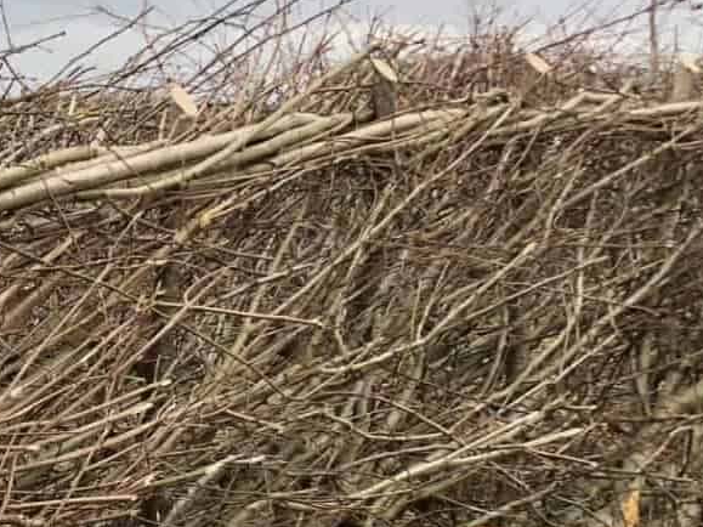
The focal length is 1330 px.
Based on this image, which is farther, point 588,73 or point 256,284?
point 588,73

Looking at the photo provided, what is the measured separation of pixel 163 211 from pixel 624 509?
6.88ft

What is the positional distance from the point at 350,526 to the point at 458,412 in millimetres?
504

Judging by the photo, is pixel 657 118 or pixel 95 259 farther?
pixel 657 118

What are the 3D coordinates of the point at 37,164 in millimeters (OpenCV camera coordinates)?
(-701, -221, 2939)

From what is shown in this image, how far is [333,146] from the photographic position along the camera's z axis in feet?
12.2

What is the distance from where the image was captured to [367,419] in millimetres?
3797

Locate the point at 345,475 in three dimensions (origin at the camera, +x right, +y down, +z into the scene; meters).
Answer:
(-0.02, 0.60, 3.76)

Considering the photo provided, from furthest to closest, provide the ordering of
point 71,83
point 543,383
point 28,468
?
point 543,383
point 71,83
point 28,468

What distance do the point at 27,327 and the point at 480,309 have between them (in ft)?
5.39

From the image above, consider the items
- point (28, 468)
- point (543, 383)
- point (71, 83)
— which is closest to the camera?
point (28, 468)

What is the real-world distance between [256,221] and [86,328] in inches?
25.7

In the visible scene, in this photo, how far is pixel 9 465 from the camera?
113 inches

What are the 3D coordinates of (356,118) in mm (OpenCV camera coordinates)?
(12, -418, 3865)

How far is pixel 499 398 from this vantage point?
4.20 m

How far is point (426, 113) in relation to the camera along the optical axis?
3.98m

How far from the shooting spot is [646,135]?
15.7 feet

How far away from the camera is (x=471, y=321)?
4278 mm

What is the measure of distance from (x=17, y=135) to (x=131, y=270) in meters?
0.54

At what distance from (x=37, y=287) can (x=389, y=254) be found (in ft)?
4.19

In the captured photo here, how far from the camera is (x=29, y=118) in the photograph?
3569 mm

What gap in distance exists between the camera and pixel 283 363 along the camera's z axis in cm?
377
